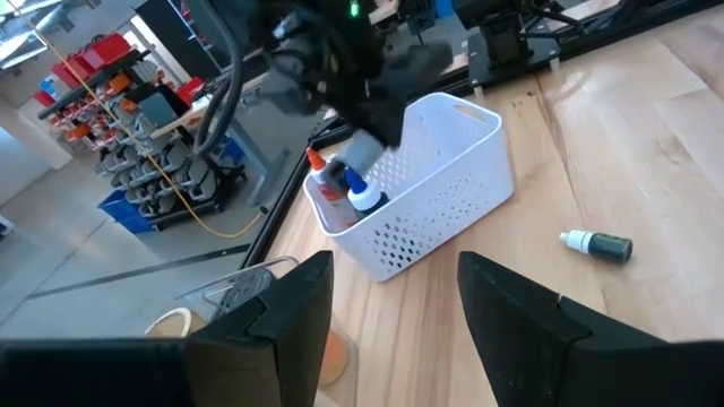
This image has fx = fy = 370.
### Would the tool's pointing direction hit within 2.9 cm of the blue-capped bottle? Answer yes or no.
no

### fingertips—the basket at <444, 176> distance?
23.2 cm

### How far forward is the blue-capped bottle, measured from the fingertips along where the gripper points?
25.5 cm

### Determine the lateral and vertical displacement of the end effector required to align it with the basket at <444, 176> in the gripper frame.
right 6.0 cm, down 3.2 cm

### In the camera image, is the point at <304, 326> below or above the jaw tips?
below

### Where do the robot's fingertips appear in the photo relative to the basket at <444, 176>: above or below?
below

